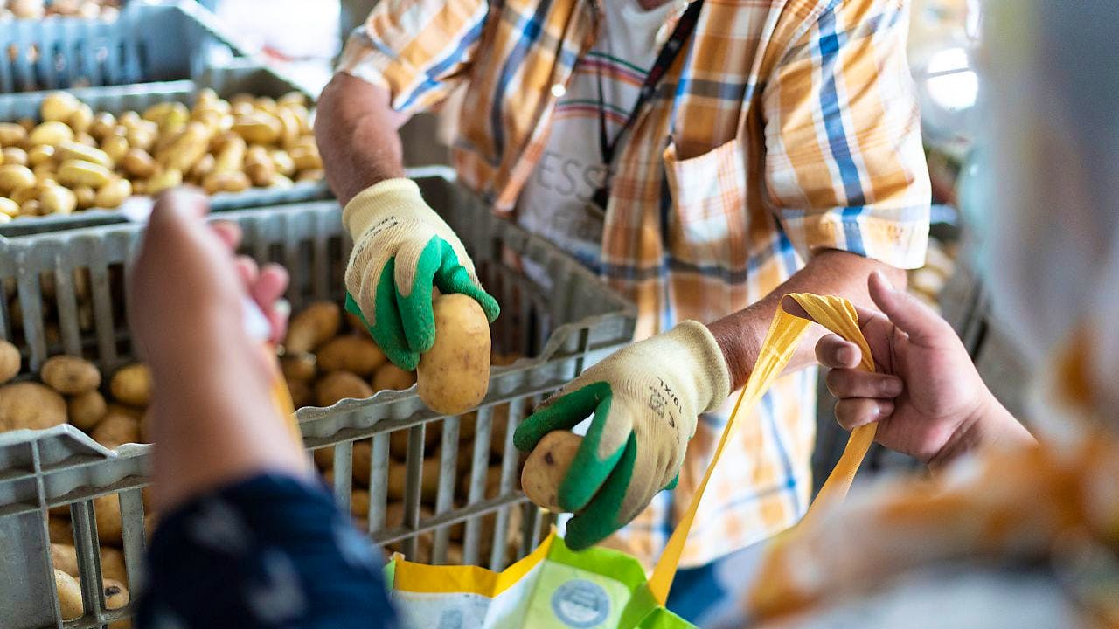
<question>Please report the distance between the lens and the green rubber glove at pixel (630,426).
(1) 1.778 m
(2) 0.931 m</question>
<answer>2</answer>
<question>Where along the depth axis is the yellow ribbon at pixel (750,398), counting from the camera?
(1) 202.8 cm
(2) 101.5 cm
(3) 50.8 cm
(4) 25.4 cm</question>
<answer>2</answer>
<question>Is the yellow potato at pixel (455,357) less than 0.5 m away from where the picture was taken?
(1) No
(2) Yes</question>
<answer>1</answer>
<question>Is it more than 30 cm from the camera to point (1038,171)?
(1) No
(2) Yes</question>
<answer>2</answer>
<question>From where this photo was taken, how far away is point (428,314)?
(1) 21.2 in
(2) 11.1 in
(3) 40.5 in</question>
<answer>3</answer>
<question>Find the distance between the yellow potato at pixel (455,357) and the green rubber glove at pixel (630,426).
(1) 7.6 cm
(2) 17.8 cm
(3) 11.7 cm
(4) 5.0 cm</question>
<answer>2</answer>
